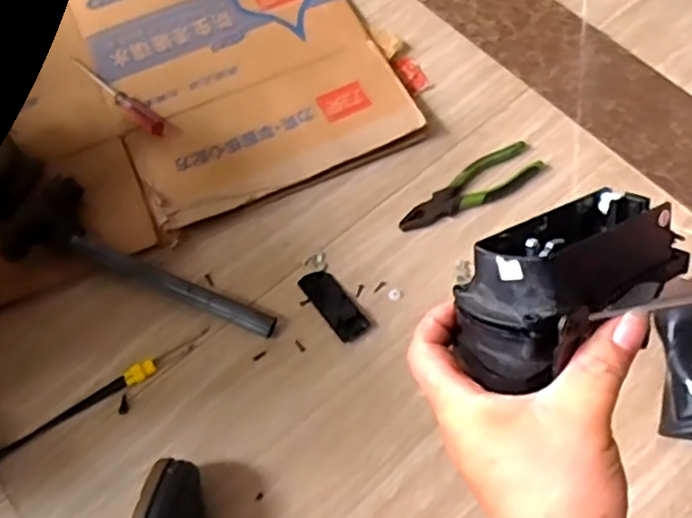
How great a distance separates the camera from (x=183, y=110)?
2.866ft

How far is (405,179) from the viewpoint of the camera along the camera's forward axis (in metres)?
0.833

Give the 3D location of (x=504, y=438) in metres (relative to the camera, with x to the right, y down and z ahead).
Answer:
(0.068, 0.077, 0.279)

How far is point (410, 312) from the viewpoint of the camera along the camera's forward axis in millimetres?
764

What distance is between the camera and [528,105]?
89.1 cm

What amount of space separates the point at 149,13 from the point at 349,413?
2.113 ft

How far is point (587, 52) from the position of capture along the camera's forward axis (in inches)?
36.82

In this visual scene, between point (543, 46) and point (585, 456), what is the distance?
0.798m

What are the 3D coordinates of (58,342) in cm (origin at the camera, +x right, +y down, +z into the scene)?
(-33.1, 9.7, 75.0)

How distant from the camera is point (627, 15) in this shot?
96.0 centimetres

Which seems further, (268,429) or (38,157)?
(38,157)

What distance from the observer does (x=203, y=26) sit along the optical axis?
931 mm

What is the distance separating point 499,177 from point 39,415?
609 mm

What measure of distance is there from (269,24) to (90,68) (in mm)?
259

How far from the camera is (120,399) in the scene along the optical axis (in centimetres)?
72.2

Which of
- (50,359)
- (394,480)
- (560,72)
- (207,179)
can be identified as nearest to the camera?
(394,480)

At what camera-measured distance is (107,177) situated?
0.828m

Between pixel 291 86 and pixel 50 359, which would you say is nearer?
pixel 50 359

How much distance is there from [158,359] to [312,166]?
30.0cm

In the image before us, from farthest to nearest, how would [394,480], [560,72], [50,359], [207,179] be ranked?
[560,72], [207,179], [50,359], [394,480]

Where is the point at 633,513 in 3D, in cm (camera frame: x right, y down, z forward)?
(29.9, 26.5, 67.7)

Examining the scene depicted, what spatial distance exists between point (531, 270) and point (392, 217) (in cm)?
53.4

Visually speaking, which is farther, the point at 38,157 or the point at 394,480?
the point at 38,157
